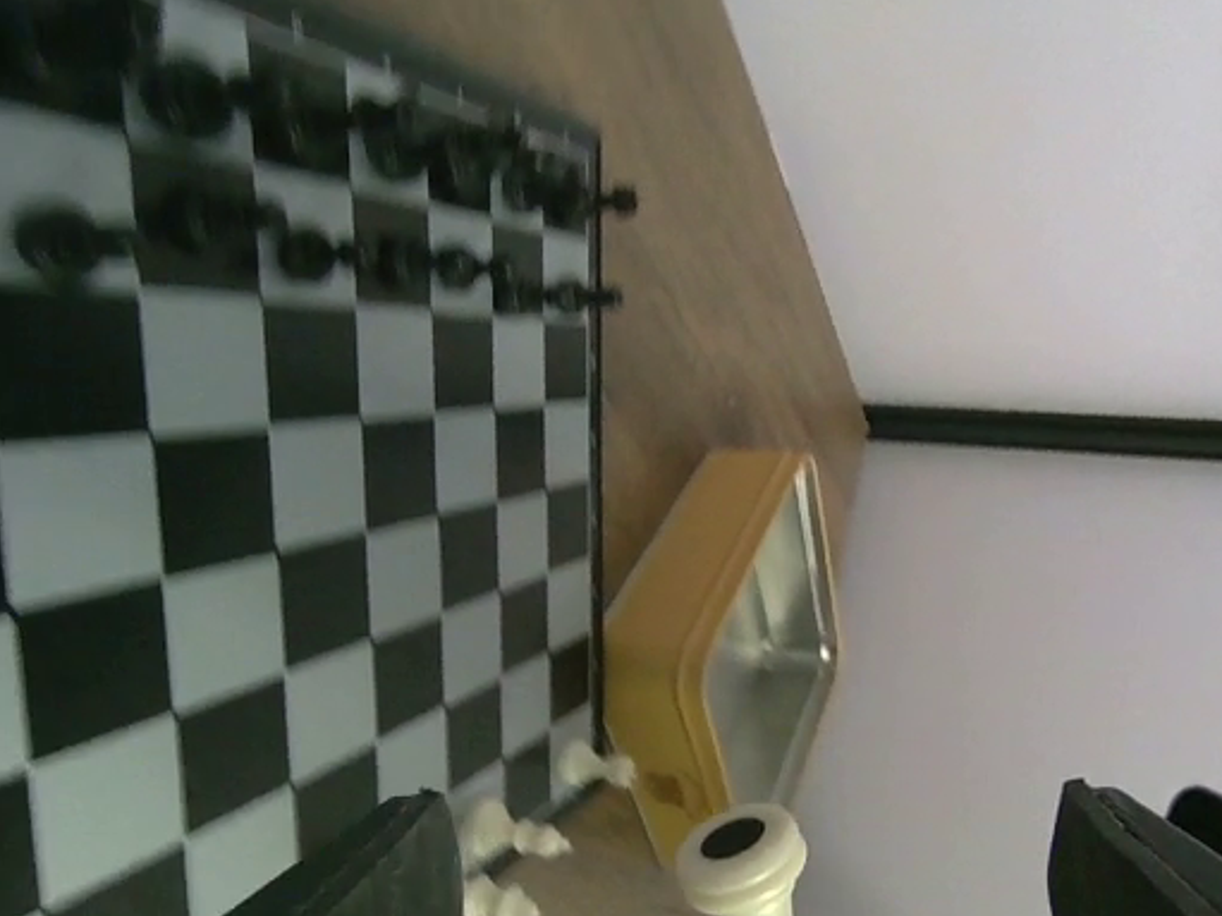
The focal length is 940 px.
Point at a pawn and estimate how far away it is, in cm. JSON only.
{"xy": [579, 766], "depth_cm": 38.4}
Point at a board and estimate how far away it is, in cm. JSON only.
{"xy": [288, 460], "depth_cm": 24.1}
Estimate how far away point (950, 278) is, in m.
0.73
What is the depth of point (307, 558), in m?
0.25
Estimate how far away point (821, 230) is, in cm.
71.6
